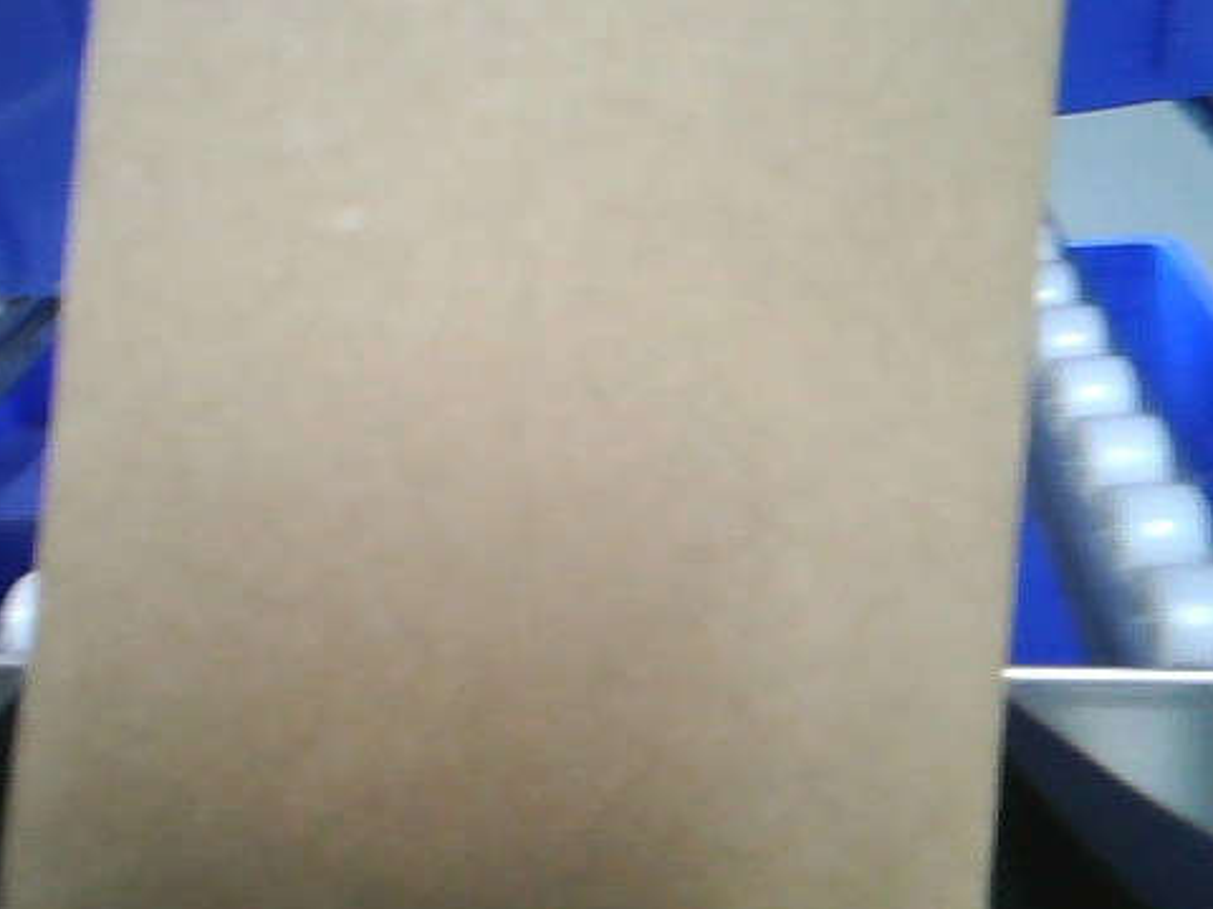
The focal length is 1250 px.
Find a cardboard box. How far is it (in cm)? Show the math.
Position in the image: (542, 450)
Edges: (56, 381), (1023, 462)
Apparent span = √((1023 − 56)² + (462 − 381)²) = 970 px
Physical span ≈ 6.1 cm
Depth = focal length × physical span / apparent span = 1250 × 6.1 / 970 = 7.9 cm
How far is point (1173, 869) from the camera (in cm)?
7.4
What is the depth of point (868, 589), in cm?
7.8
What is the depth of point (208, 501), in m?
0.080
